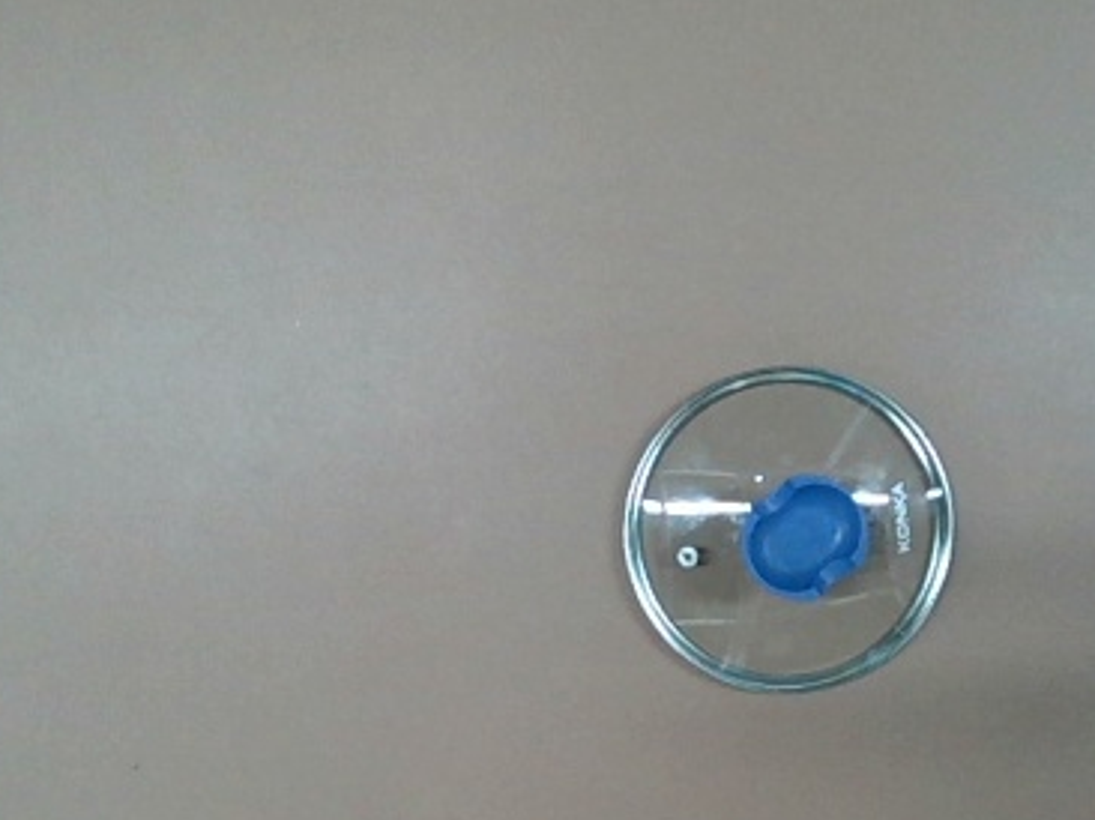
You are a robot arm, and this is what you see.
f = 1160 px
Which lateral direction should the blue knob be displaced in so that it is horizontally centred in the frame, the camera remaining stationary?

left

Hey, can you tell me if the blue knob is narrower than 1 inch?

nope

